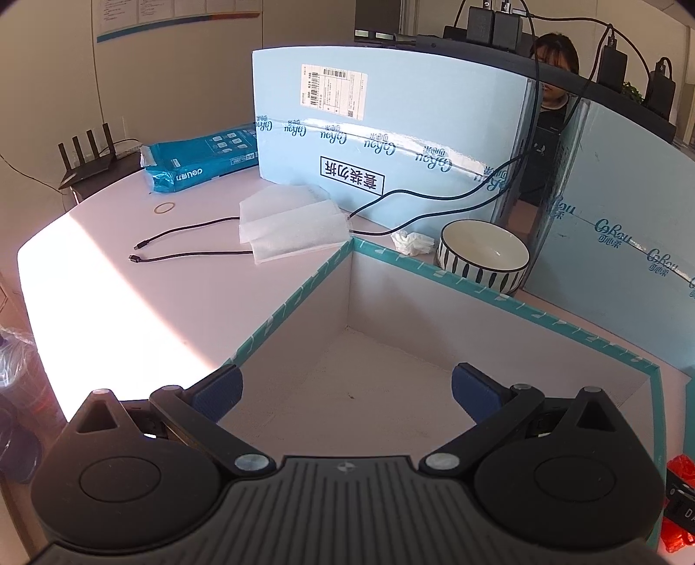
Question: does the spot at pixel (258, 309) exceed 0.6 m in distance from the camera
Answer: no

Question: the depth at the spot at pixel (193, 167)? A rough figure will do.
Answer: Around 60 cm.

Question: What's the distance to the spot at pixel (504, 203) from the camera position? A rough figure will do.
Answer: Roughly 40 cm.

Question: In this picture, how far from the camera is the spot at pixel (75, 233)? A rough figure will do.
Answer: Maybe 49 cm.

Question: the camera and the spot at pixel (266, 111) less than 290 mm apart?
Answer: no

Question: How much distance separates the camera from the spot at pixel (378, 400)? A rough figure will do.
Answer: 29 cm.

